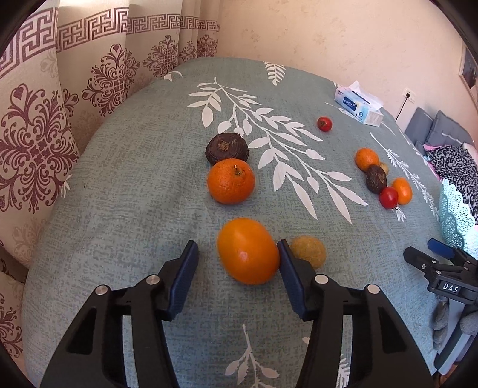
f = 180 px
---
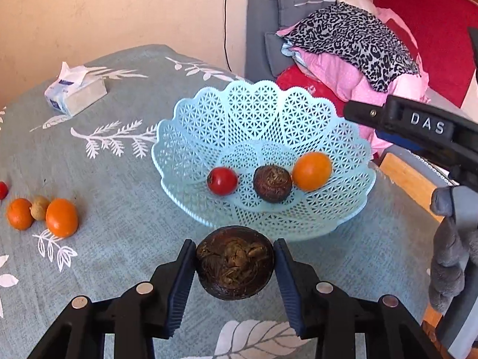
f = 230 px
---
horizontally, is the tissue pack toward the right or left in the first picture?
right
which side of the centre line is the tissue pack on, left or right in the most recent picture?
left
